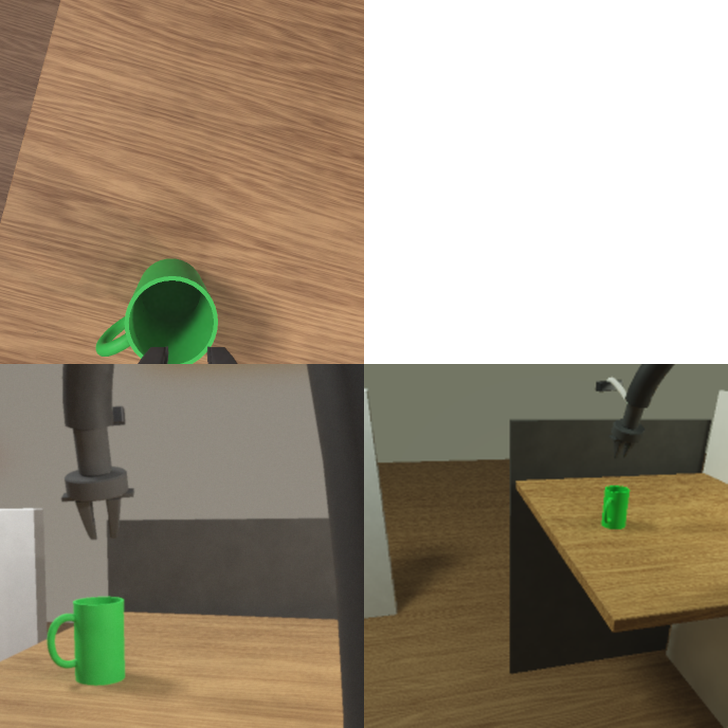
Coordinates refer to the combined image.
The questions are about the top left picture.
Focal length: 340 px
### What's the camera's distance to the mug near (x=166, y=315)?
About 32.2 cm.

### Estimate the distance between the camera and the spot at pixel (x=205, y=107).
About 35.0 cm.

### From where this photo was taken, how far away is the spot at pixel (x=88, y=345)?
About 32.0 cm.

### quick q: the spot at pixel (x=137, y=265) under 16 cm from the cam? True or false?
False.

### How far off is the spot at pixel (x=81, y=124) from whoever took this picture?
About 34.3 cm.

